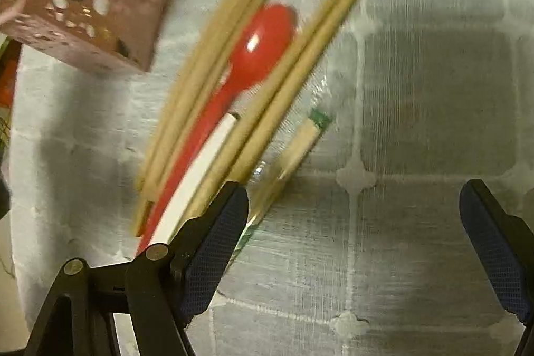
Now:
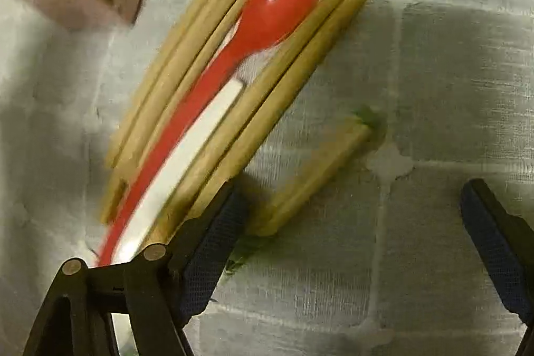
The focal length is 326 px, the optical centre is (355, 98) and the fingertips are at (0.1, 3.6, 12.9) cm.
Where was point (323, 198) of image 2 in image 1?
[303, 208]
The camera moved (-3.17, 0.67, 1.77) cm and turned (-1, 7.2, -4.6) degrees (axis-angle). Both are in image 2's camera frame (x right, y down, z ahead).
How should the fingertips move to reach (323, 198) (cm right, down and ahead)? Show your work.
Same point in image 1: (303, 208)
Lens distortion: small
Corrected for the turn = (303, 208) rotated by (1, -7.2, 4.6) degrees = (252, 199)
Shift in x = 252 - 323 = -71 px
Pixels from centre = 252 - 355 = -103 px
Depth = (focal length * move right - pixels from centre * move ahead) / shift = (326 * (-3.17) - (-103) * 1.77) / (-71) = (-1033.42 - (-182.31)) / (-71) = -851.11 / (-71) = 12.0 cm
Right of the camera ~ -1.2 cm
Down from the camera ~ 3.8 cm
Offset = (right, down, depth) - fingertips = (-1.2, 3.8, 12.0) - (0.1, 3.6, 12.9) = (-1.3, 0.2, -0.9) cm
If I closed now, would that point be between the fingertips? yes
